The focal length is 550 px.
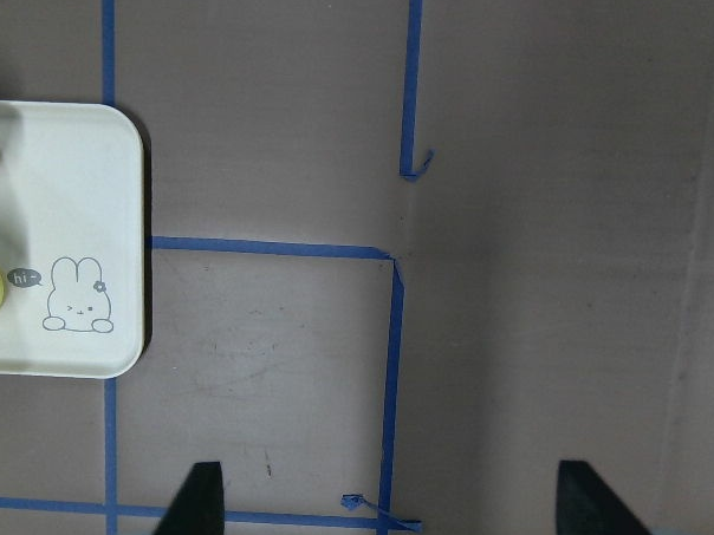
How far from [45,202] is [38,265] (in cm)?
5.2

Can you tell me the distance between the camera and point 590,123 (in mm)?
440

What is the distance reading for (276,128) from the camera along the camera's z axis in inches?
17.35

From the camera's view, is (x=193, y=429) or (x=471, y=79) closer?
(x=471, y=79)

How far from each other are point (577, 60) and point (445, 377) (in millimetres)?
276

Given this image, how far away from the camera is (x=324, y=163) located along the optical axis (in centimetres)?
44.4

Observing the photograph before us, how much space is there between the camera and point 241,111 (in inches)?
17.28

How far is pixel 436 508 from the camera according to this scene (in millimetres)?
479

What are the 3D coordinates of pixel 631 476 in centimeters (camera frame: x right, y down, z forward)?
(23.9, 18.2, 47.6)

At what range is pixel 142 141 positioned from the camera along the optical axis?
1.446 ft

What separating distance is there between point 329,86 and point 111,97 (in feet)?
0.57

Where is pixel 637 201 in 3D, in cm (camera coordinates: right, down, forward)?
(22.8, -5.4, 44.7)

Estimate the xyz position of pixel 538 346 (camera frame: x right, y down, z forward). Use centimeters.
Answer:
(15.3, 6.7, 46.2)

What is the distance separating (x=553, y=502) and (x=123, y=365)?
0.39 meters

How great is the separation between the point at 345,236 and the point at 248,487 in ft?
0.77

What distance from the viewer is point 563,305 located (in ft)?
1.50

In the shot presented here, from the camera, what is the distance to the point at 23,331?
45.8 centimetres

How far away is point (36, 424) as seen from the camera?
1.540 ft

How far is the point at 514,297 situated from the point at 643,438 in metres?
0.17

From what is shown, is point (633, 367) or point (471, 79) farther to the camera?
point (633, 367)

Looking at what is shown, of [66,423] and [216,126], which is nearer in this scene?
[216,126]
